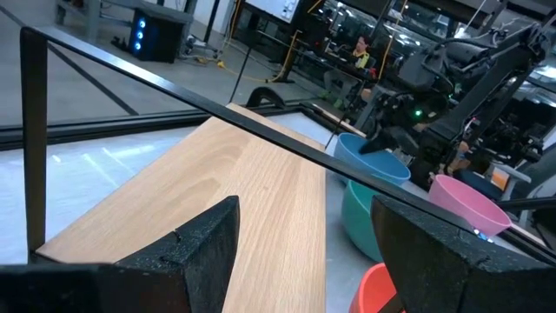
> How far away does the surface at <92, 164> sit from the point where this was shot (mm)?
322 millimetres
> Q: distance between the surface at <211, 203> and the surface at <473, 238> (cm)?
25.6 centimetres
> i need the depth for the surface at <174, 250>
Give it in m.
0.064 metres
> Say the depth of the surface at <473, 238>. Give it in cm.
7.0 centimetres
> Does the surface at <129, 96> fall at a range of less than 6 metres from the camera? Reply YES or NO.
YES
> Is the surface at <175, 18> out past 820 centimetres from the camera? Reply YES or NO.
NO
